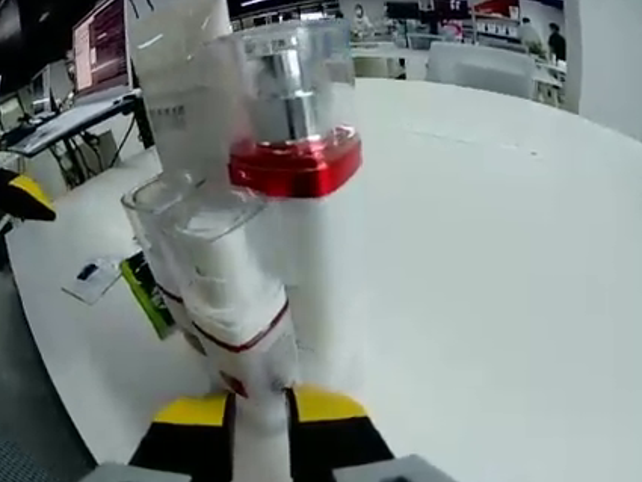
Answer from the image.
Prompt: point (514, 336) further than 110 millimeters from cam
Response: yes

Prompt: point (490, 296) further than 120 millimeters from cam
Response: yes

Prompt: point (450, 41) further than 1000 millimeters from cam
Response: yes

Prompt: point (95, 328) further than 400 millimeters from cam
Response: no

Prompt: point (245, 64) further than 190 millimeters from cam
Response: no

Prompt: point (481, 431) further than 300 millimeters from cam
Response: no

Prompt: How far are point (95, 328) and point (514, 336) from each other, in mm?
Response: 304

